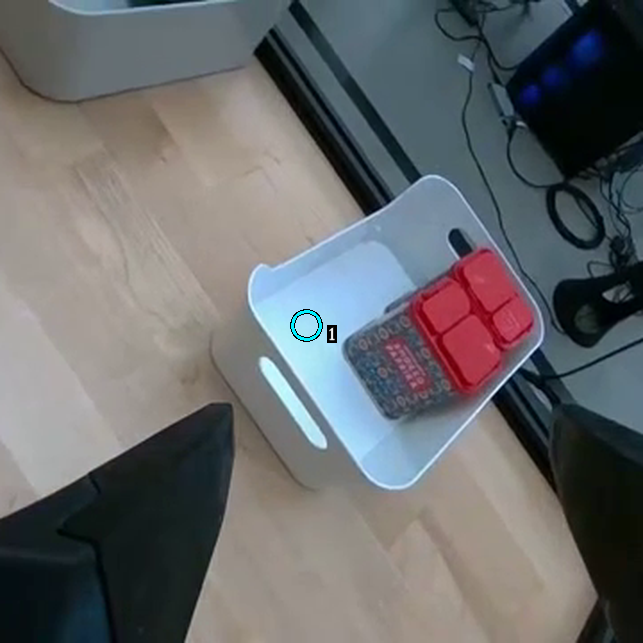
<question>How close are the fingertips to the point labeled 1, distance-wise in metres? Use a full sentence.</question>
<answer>Distance from the claw tips to the point labeled 1 is estimated at 0.288 metres.</answer>
